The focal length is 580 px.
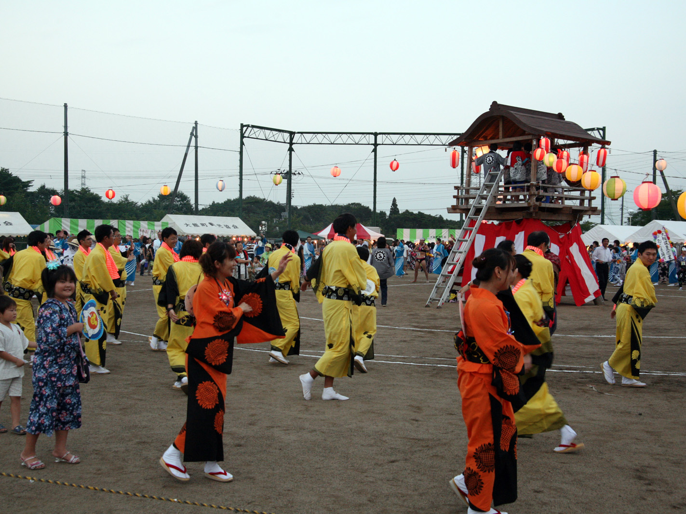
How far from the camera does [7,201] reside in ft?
118

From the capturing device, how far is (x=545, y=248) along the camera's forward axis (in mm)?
6248

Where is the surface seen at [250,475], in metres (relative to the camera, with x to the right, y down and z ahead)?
(-0.65, 1.55, 4.13)

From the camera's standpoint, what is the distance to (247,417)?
5.53 meters

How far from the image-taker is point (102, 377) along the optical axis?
7.08 meters

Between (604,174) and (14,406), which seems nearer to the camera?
(14,406)

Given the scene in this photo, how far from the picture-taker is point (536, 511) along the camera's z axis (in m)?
3.55

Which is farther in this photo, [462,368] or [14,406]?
[14,406]

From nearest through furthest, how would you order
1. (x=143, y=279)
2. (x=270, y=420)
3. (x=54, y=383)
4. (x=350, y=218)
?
(x=54, y=383) → (x=270, y=420) → (x=350, y=218) → (x=143, y=279)

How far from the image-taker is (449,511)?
3.58 metres

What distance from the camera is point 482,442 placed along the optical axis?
3.35 m

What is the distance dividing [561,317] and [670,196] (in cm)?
2862

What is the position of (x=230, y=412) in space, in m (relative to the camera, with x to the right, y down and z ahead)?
(-1.09, 1.51, 5.67)

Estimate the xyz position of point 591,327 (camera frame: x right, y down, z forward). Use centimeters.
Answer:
(520, 148, 1214)

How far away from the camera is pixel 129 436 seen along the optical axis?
4.92 m

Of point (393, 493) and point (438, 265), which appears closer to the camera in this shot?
point (393, 493)

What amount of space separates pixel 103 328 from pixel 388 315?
7.98m

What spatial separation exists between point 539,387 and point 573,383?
3.16 meters

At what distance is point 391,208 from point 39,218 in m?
39.7

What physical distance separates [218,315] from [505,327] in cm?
190

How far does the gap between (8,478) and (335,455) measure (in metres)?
2.28

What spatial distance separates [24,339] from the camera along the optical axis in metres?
4.99

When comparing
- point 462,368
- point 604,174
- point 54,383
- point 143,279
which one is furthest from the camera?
point 604,174
